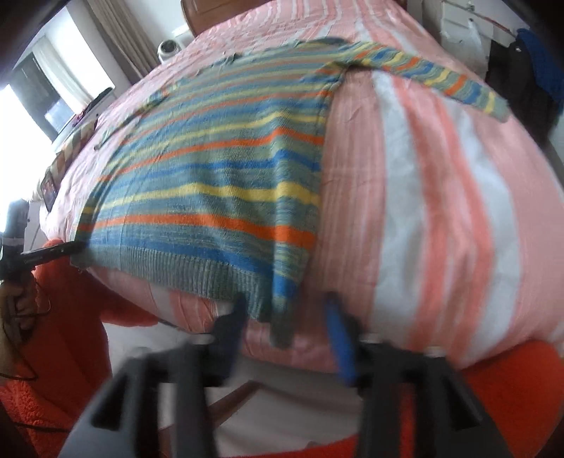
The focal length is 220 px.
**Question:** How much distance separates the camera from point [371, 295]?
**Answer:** Point [371, 295] sits 0.110 metres from the camera.

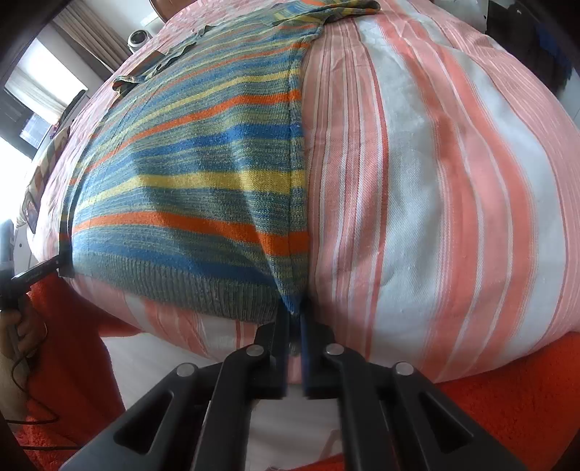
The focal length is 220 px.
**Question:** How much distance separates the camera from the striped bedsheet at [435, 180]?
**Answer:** The striped bedsheet at [435, 180] sits 0.080 metres from the camera.

